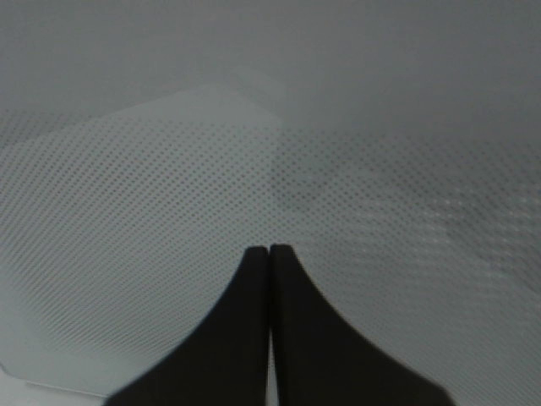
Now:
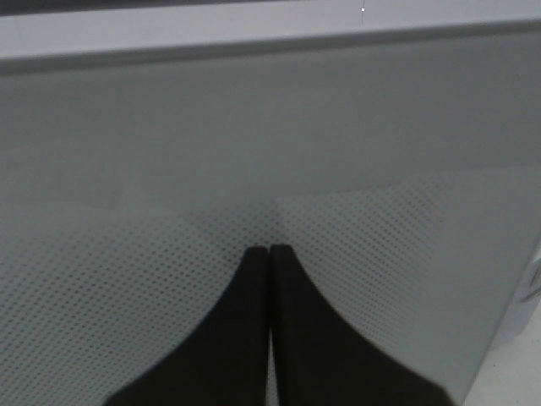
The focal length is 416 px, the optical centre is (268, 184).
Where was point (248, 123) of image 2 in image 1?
out of view
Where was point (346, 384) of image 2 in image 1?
on the gripper
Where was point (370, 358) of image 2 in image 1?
on the gripper
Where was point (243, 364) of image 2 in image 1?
on the gripper
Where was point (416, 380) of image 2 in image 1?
on the gripper
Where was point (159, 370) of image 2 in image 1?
on the gripper
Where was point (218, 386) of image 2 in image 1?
on the gripper
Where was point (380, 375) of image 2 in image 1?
on the gripper
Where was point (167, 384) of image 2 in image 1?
on the gripper
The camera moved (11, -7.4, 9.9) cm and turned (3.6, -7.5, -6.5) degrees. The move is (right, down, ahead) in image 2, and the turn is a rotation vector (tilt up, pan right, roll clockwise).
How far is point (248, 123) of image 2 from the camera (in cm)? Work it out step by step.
In image 1: out of view, so can't triangulate
Estimated depth ≈ 11.1 cm
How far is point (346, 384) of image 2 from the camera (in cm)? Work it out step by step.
In image 1: it moves with the camera, so can't triangulate
Estimated depth ≈ 5.9 cm
